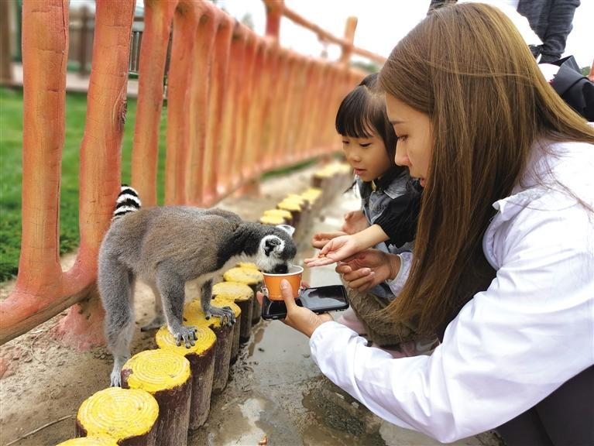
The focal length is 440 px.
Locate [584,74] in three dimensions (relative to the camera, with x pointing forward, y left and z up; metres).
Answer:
(1.58, -1.02, 0.53)

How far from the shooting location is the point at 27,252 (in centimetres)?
162

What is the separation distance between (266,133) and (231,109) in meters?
1.10

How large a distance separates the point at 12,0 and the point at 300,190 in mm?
6595

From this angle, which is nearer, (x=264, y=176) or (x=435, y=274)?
(x=435, y=274)

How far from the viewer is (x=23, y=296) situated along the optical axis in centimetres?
161

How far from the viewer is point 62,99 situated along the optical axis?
1569 mm

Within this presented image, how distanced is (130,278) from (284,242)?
0.73 metres

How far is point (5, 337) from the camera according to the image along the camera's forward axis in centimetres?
155

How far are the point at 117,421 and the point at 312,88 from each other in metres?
5.46

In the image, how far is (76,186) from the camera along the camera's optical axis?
4.21 meters

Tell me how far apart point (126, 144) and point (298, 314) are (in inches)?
198

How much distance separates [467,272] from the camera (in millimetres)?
1571

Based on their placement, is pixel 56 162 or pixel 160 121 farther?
pixel 160 121

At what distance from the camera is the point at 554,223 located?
1.06 meters

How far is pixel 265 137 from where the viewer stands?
4.84m

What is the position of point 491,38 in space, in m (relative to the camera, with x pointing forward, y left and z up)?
(1.15, -0.51, 0.48)

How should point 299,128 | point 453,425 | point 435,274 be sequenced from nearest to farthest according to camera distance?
point 453,425, point 435,274, point 299,128

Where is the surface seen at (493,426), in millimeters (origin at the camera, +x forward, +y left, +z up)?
(1093, -485, -501)

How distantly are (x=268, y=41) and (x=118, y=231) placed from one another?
2966mm

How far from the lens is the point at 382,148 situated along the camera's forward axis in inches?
89.9

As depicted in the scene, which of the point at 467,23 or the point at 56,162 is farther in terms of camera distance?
the point at 56,162

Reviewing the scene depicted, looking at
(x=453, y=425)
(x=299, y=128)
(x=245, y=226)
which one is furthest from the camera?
(x=299, y=128)
